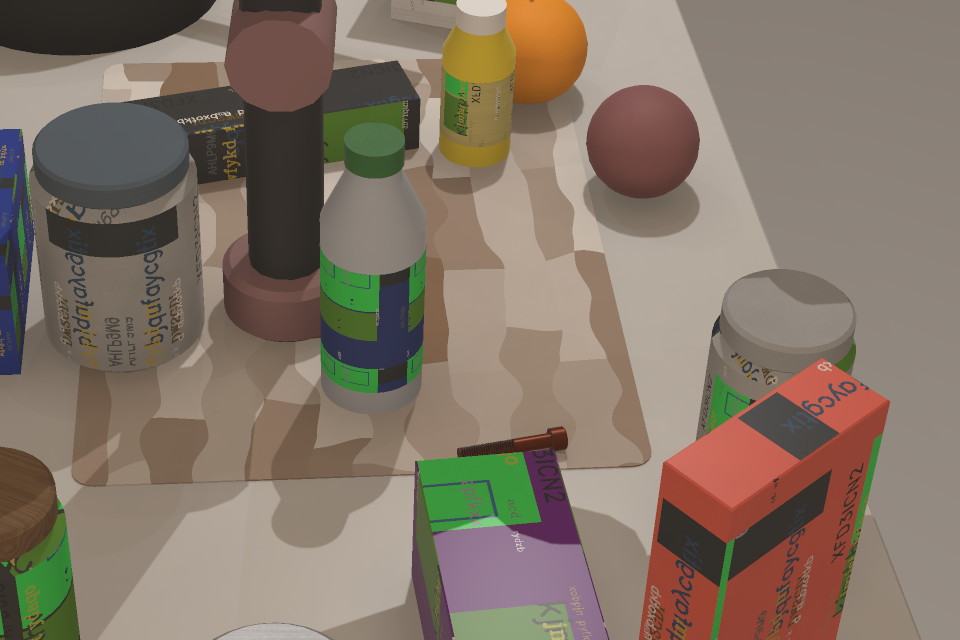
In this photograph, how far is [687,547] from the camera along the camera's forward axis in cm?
80.4

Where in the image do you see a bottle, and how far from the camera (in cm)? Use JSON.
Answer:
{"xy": [477, 85], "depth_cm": 121.3}

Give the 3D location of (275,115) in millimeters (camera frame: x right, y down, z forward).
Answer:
(-104, -104, 1032)

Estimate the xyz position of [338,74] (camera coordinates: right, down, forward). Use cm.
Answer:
(-8.8, -15.2, 125.6)

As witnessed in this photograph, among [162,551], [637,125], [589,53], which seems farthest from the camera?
[589,53]

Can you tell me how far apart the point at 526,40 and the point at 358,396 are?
305mm

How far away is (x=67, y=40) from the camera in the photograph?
1324 millimetres

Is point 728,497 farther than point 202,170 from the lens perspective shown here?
No

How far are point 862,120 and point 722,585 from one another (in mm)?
2145

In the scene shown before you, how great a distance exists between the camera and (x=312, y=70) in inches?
39.57

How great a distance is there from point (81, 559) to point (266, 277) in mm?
199

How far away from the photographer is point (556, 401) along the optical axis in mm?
1084

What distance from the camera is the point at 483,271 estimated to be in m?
1.17

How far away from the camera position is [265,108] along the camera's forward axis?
1.02 m

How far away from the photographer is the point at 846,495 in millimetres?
844

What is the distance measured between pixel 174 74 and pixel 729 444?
24.84 inches

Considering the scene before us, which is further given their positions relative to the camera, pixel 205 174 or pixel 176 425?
pixel 205 174

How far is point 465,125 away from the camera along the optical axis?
1.23 metres
